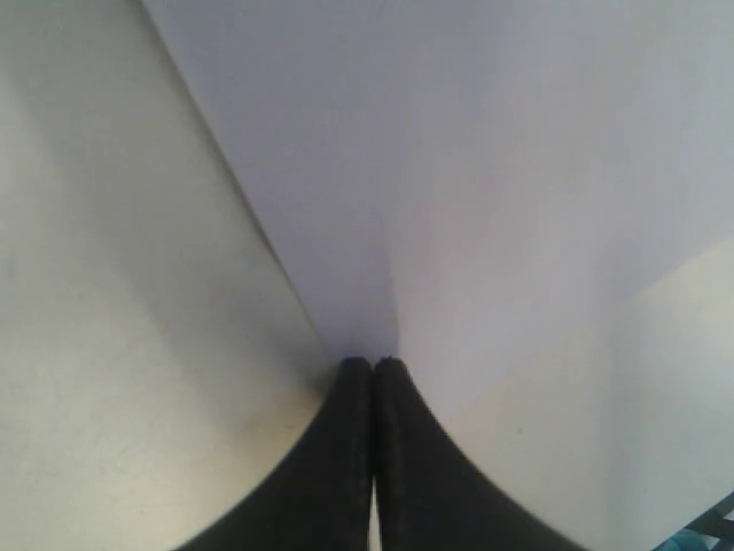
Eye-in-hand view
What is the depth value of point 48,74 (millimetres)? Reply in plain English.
77 mm.

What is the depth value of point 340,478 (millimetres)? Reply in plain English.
74 mm.

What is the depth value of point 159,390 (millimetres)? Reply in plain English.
103 mm.

